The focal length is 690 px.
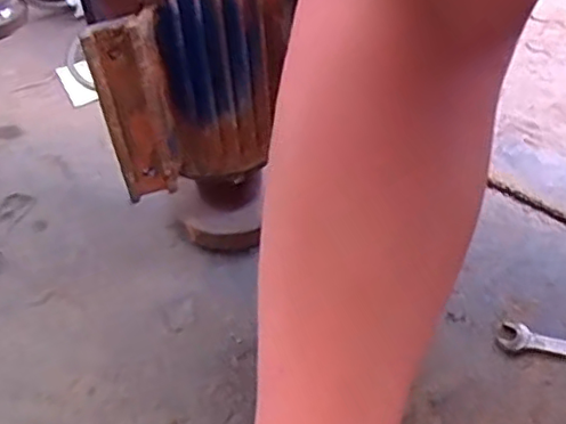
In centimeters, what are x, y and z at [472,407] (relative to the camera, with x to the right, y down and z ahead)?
(14.5, 15.0, 51.9)

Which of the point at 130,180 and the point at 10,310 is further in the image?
the point at 10,310

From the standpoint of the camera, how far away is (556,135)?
2.351 feet

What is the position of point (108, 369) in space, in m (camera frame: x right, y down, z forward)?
(-0.142, 0.129, 0.559)

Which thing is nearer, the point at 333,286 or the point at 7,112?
the point at 333,286

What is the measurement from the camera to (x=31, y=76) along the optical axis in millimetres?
849

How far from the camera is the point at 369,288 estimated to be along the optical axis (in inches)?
11.03

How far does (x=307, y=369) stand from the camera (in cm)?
28.9

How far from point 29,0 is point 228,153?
539mm

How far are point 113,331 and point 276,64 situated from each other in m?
0.263

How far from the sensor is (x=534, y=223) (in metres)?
0.640

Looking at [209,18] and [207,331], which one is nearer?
[209,18]

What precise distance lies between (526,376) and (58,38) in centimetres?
69.6

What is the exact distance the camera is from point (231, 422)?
519 millimetres

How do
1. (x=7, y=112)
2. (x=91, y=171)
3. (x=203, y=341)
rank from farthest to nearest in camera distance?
(x=7, y=112) > (x=91, y=171) > (x=203, y=341)

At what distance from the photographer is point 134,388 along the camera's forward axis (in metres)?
0.545

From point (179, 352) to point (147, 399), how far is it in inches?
1.91

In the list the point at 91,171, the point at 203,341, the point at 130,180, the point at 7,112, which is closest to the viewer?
the point at 130,180

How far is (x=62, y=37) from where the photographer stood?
0.903 m

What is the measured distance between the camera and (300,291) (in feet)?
0.956

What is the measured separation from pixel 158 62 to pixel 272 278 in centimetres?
21.0

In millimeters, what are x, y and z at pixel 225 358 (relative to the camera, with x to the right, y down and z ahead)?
(-47, 120, 559)

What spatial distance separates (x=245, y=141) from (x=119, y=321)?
0.197 meters
